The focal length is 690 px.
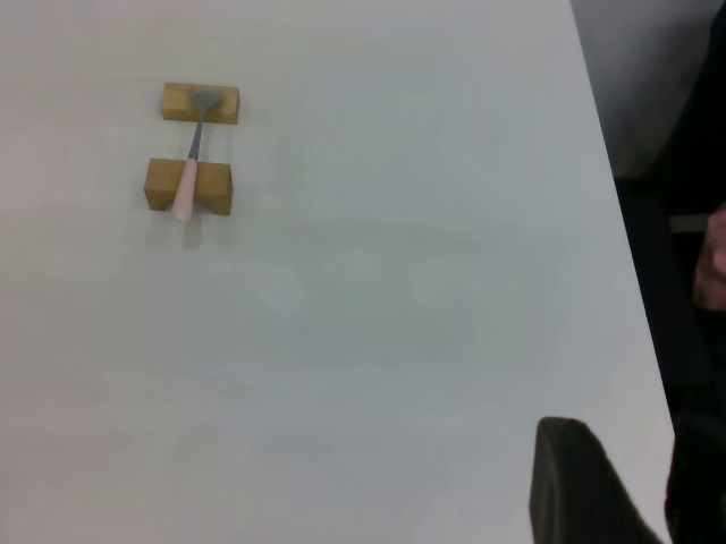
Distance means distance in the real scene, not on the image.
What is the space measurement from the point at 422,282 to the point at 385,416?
0.115 metres

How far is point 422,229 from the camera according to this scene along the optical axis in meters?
0.572

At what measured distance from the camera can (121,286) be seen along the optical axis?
20.26 inches

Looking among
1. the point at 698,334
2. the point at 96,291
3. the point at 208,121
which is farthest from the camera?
the point at 698,334

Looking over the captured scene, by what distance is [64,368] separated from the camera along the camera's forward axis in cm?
48.0

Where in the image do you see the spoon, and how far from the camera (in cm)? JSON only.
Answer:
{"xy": [190, 183], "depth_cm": 52.8}

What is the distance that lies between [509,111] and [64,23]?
1.366ft

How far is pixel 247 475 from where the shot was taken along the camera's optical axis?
0.460m

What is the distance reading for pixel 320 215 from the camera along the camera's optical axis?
22.31 inches

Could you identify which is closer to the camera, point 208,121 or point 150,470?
point 150,470

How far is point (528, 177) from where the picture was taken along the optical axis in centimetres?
61.2

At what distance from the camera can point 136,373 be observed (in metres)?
0.484

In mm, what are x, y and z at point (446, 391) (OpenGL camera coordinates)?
(65, -83, -505)

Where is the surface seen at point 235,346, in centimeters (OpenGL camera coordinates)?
(-8.9, -5.0, -50.3)

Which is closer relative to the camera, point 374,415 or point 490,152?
point 374,415

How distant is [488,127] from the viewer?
0.635m

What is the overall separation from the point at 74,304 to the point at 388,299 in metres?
0.232

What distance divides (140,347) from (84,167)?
0.550ft
